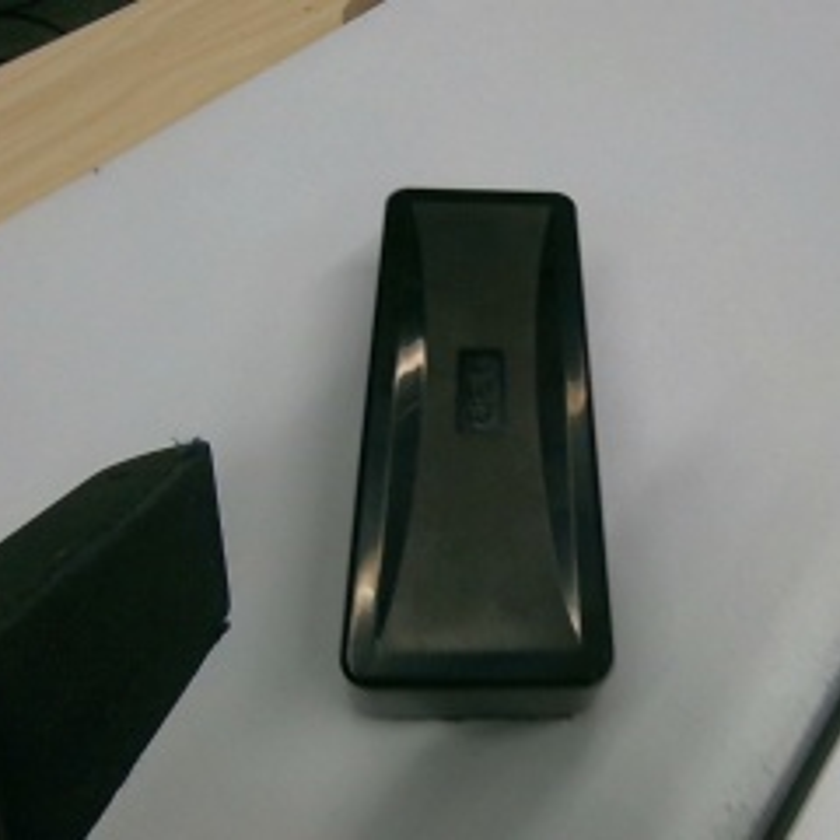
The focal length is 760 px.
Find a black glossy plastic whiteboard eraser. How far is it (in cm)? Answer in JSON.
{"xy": [477, 610], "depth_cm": 14.4}
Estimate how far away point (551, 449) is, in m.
0.161
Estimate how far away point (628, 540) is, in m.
0.181
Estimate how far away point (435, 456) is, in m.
0.158
